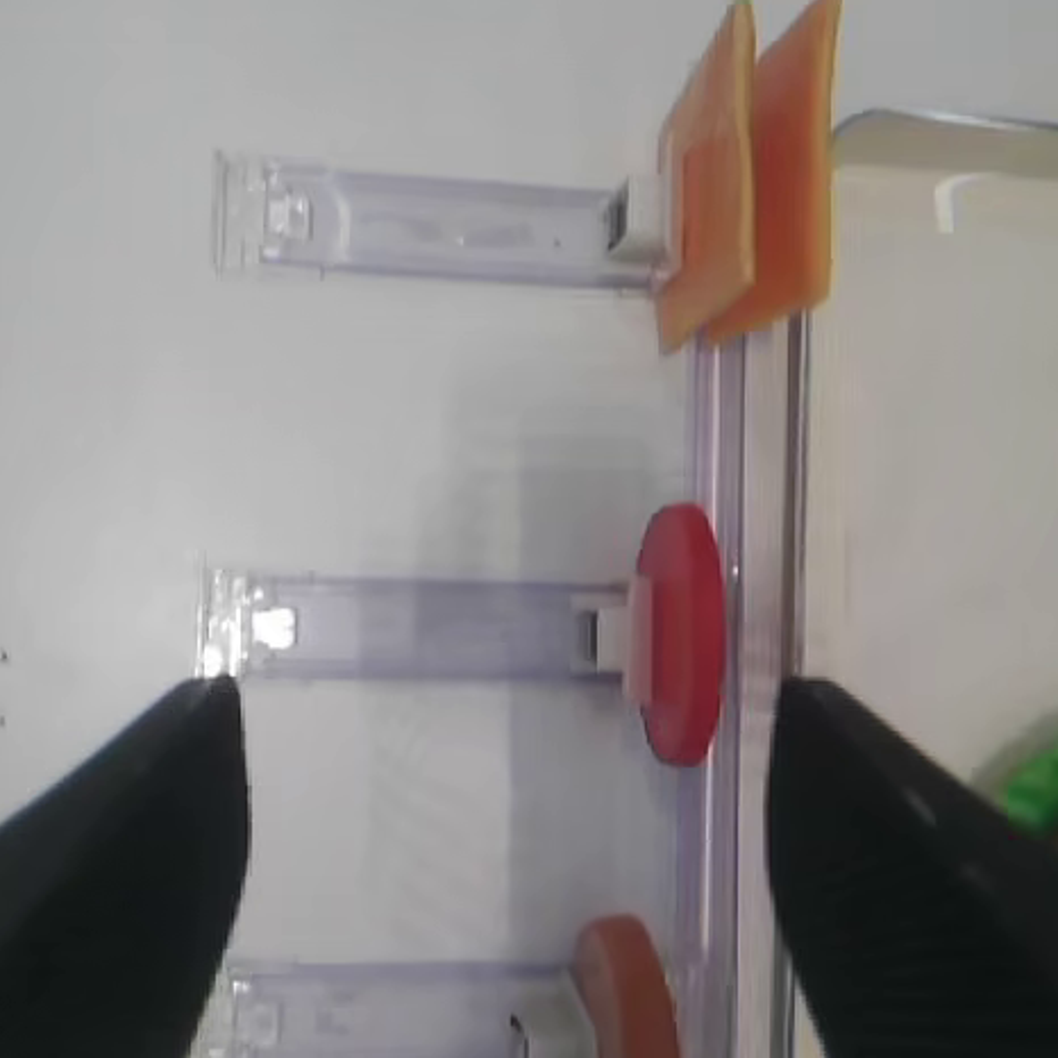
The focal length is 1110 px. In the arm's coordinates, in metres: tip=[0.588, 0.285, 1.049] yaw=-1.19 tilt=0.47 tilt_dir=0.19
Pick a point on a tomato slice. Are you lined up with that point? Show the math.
Tomato slice: pixel (682, 627)
Spot straight below the gripper: (425, 613)
Gap right in the picture ≈ 0.070 m
Gap up in the picture ≈ -0.002 m
Picture right, in the arm's axes = (cos(yaw), sin(yaw)) = (cos(-1.19), sin(-1.19)) = (0.372, -0.928)
Picture up, in the arm's axes = (-sin(yaw), cos(yaw)) = (0.928, 0.372)
Move = gap right × picture right + gap up × picture up = 0.070 × (0.372, -0.928) + (-0.002) × (0.928, 0.372) = (0.024, -0.066) m
New position = tip + move = (0.588, 0.285) + (0.024, -0.066) = (0.612, 0.219) m
Length of the move = √(0.024² + (-0.066)²) = 0.070 m
Lined up (within 0.02 m)? 0.070 ≥ 0.02, so no
